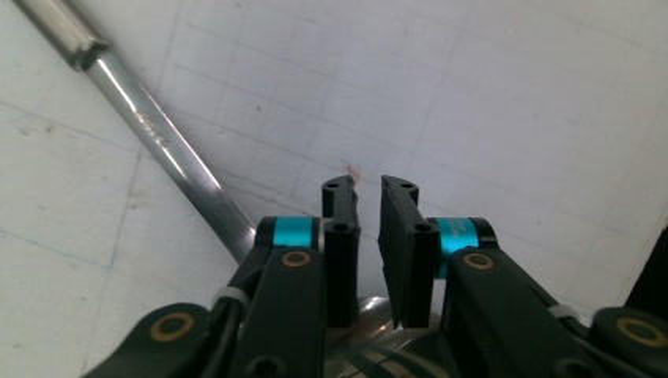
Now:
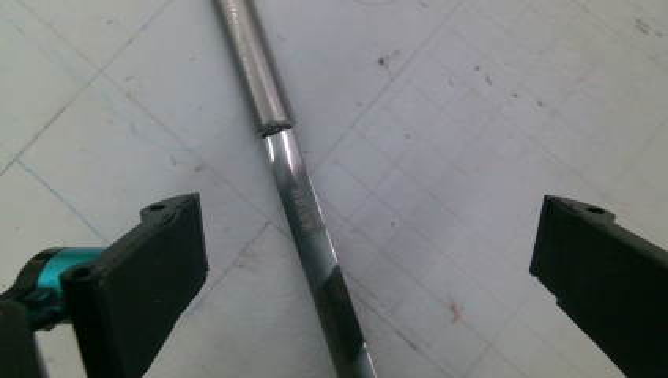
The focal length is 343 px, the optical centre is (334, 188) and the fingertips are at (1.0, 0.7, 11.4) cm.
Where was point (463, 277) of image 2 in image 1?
[350, 135]
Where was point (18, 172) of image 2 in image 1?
out of view
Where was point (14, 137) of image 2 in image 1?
out of view
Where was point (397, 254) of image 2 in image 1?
[275, 137]
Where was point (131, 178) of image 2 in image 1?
out of view
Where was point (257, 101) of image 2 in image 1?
[53, 28]
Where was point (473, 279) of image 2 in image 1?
[360, 133]
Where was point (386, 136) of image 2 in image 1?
[217, 14]
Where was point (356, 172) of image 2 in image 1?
[201, 68]
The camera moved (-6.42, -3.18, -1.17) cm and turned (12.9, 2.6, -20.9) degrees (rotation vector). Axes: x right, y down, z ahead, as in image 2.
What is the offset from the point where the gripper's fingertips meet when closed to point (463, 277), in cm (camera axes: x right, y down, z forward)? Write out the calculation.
Same point in image 1: (350, 135)
Lens distortion: small
Corrected for the turn = (350, 135) rotated by (-12.9, -2.6, 20.9) degrees = (338, 217)
Shift in x = 338 - 463 = -125 px
Pixels from centre = 338 - 334 = 4 px
Depth = (focal length × move right - pixels from centre × move ahead) / shift = (343 × (-6.42) - 4 × (-1.17)) / (-125) = (-2202.06 - (-4.68)) / (-125) = -2197.38 / (-125) = 17.6 cm
Right of the camera = (x - centre x) × depth / focal length = (463 - 334) × 17.6 / 343 = 6.6 cm
Down from the camera = (y - centre y) × depth / focal length = (277 - 188) × 17.6 / 343 = 4.6 cm
Offset = (right, down, depth) - fingertips = (6.6, 4.6, 17.6) - (1.0, 0.7, 11.4) = (5.6, 3.9, 6.2) cm
Between the fingers? no
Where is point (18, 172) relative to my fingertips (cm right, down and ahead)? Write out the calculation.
Same point in image 1: out of view, so can't triangulate
Depth ≈ 18.4 cm
Right of the camera ≈ -17.1 cm
Down from the camera ≈ -0.9 cm
Offset = (right, down, depth) - fingertips = (-17.1, -0.9, 18.4) - (1.0, 0.7, 11.4) = (-18.1, -1.6, 7.0) cm
Between the fingers? no
